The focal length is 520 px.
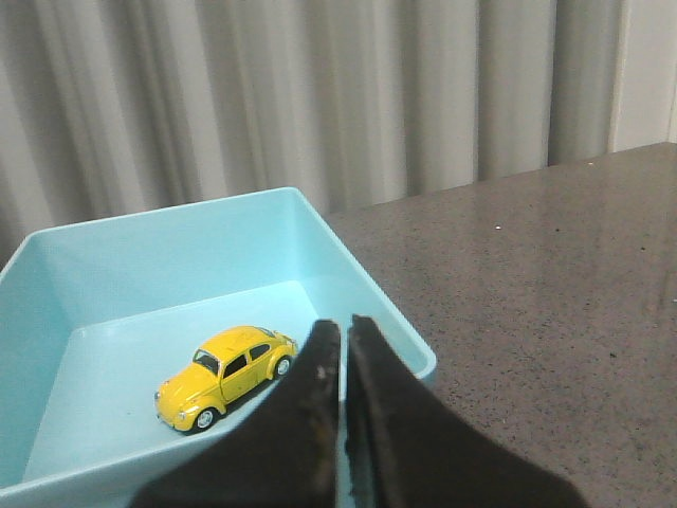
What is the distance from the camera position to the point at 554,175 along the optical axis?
78.7 cm

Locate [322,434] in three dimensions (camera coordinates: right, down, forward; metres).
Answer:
(-0.002, 0.026, 0.067)

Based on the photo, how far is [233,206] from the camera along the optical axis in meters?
0.49

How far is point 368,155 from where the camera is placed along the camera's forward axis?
0.74 meters

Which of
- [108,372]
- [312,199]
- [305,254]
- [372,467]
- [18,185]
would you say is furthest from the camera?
[312,199]

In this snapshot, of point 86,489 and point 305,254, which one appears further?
point 305,254

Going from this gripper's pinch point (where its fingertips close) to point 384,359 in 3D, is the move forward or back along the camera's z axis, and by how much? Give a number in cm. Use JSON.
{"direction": "back", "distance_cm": 2.5}

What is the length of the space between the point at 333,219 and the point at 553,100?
0.40 meters

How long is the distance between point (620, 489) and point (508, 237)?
1.126ft

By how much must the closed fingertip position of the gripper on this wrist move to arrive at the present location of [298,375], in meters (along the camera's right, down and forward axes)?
(-0.006, -0.010, -0.031)

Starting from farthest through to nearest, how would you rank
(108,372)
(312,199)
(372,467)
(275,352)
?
(312,199) > (108,372) > (275,352) > (372,467)

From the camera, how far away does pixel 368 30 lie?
678 mm

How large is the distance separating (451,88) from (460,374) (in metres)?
0.47

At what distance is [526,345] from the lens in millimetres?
411

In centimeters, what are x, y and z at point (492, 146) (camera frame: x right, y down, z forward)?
(23.2, -13.0, 79.1)

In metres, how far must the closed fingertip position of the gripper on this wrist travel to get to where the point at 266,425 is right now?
0.05

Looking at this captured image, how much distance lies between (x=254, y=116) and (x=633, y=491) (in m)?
0.56

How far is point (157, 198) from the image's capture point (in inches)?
26.75

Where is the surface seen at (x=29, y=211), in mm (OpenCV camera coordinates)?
(-372, -26, 632)

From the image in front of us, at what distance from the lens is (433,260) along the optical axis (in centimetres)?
55.9

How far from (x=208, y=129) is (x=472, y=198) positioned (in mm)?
366

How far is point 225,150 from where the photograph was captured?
26.76 inches

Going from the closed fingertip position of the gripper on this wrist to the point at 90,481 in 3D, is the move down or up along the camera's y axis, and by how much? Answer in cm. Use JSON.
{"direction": "down", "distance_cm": 6.0}

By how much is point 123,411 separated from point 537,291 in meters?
0.36

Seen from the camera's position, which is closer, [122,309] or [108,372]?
[108,372]

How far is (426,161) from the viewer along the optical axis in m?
0.77

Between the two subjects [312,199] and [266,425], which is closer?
[266,425]
